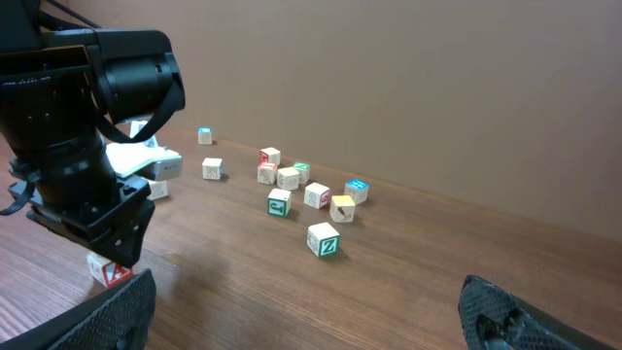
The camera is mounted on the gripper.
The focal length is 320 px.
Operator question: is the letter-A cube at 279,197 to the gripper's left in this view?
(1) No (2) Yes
(2) Yes

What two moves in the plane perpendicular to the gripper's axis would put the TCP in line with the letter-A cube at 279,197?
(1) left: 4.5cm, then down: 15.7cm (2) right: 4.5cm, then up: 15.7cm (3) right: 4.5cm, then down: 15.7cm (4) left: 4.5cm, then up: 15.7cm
(1) left: 4.5cm, then down: 15.7cm

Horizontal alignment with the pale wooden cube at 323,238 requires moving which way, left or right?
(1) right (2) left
(1) right

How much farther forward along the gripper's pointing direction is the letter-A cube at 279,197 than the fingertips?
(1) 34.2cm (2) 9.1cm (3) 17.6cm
(1) 34.2cm

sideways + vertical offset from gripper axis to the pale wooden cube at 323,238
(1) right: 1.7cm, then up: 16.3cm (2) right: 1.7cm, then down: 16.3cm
(2) right: 1.7cm, then down: 16.3cm

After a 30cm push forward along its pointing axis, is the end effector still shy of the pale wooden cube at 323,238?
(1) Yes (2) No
(2) No

